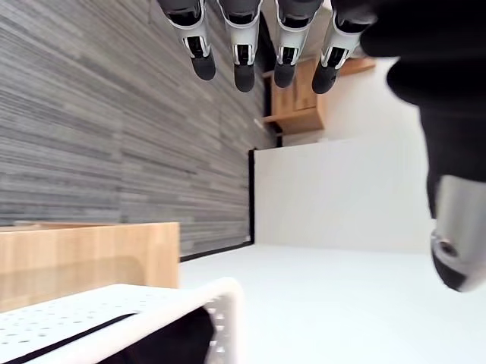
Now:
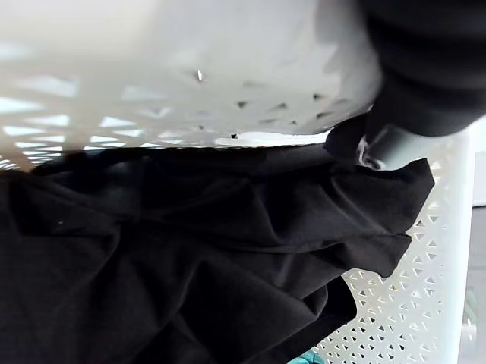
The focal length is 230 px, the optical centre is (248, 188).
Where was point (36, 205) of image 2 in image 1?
out of view
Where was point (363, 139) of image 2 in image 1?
moved
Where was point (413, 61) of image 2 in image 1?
on the gripper
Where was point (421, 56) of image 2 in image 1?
on the gripper
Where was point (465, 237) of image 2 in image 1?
out of view
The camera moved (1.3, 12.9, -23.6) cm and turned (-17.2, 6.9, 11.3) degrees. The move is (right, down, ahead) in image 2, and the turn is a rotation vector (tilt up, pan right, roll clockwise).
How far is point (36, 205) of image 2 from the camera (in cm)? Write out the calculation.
Same point in image 1: out of view, so can't triangulate
Estimated depth ≈ 6.2 cm
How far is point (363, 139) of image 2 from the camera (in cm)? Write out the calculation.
Same point in image 1: it moved, so can't triangulate
Estimated depth ≈ 5.5 cm
